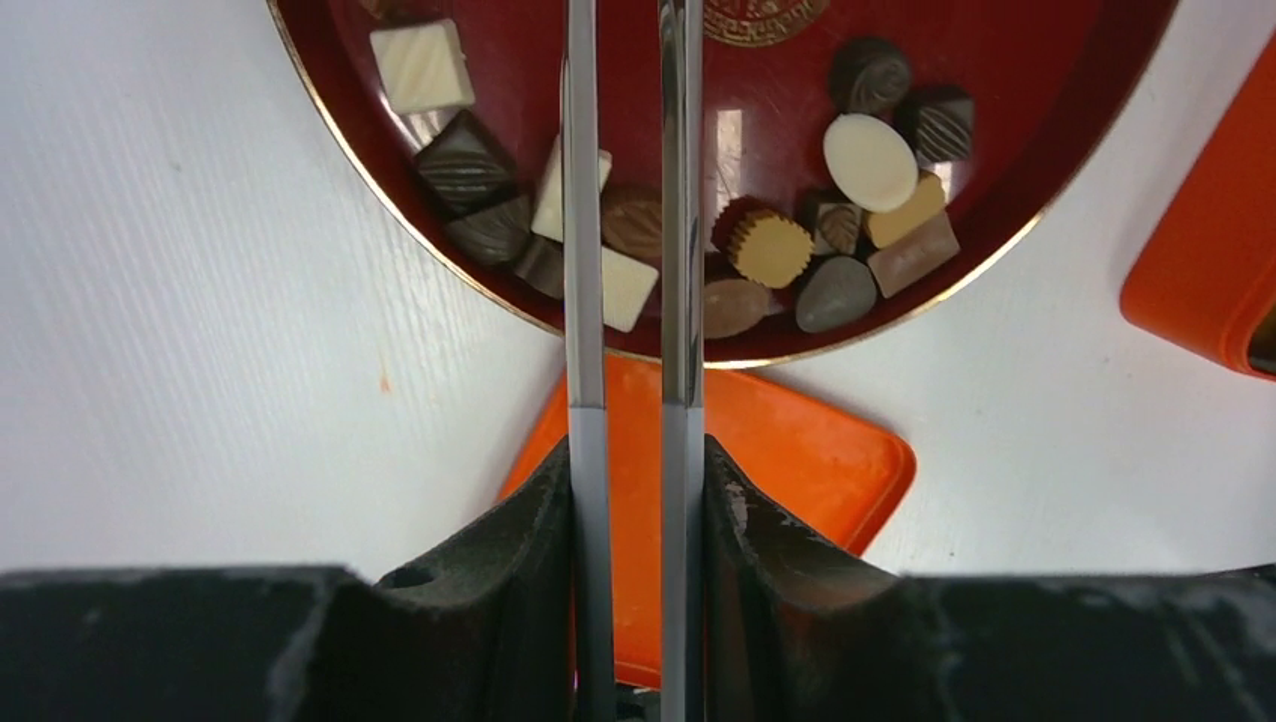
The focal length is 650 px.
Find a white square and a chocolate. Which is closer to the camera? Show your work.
White square: at (419, 51), depth ~ 19.9 cm
Chocolate: at (870, 75), depth ~ 22.6 cm
Comparison: 19.9 < 22.6
Closer to the camera: white square
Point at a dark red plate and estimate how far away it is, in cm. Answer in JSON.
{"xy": [1048, 59], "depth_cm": 25.0}
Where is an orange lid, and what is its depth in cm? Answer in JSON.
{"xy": [831, 465], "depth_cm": 32.1}
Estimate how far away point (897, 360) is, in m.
0.305
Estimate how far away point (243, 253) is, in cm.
23.2
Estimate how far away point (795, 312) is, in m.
0.269
